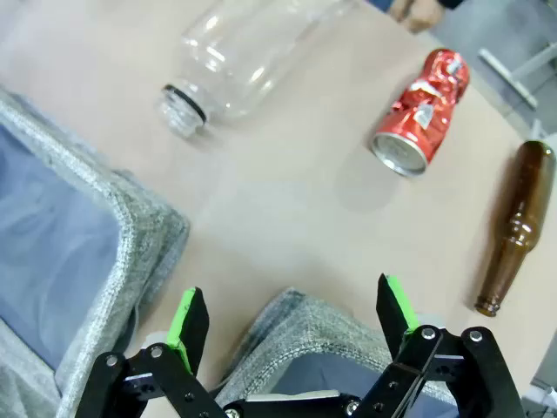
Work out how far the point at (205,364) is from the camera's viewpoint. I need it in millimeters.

around 236 mm

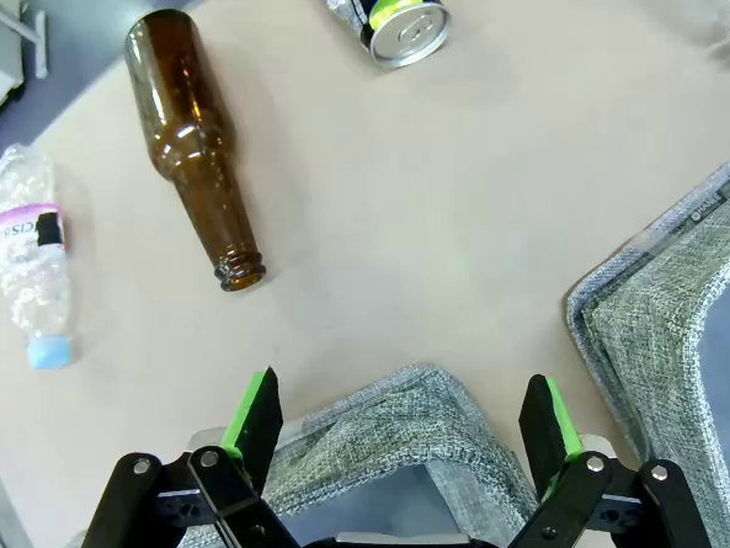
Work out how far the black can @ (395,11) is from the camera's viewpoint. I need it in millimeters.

around 210 mm

